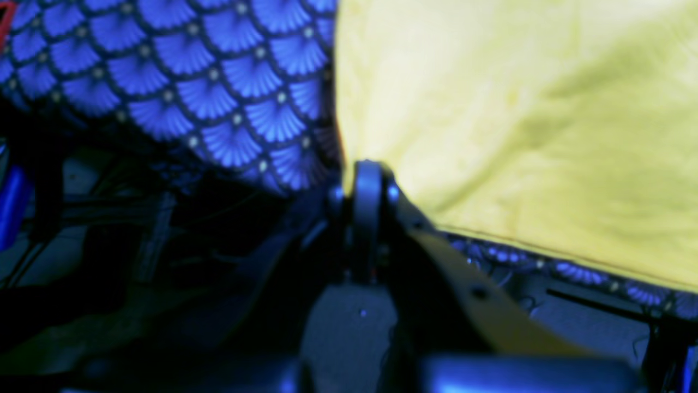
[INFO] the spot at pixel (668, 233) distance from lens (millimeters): 160
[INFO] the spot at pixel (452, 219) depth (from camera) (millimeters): 146
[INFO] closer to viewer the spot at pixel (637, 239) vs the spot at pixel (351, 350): spot at pixel (637, 239)
